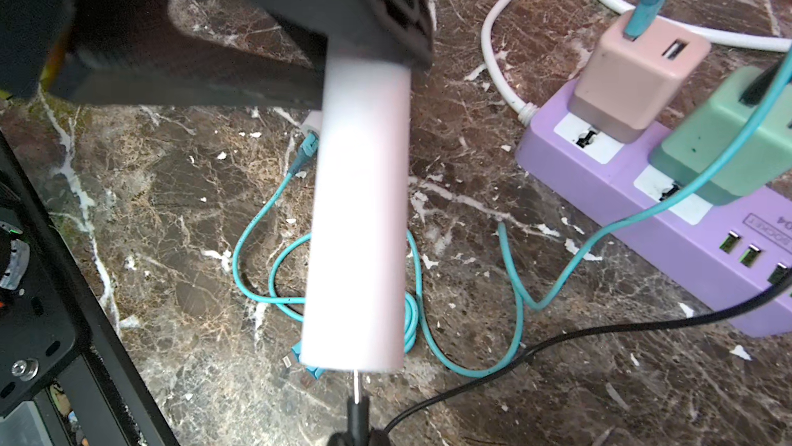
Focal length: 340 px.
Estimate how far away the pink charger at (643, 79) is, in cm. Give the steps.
Actual size ≈ 4.1 cm
Opposite edges: (597, 43), (670, 100)
Size in the image = √((670 − 597)² + (100 − 43)²) = 93 px
Distance from the camera = focal length × actual size ÷ size in the image = 340 × 4.1 ÷ 93 = 15.0 cm
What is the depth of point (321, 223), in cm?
7.8
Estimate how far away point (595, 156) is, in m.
0.19
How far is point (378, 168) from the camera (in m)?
0.08
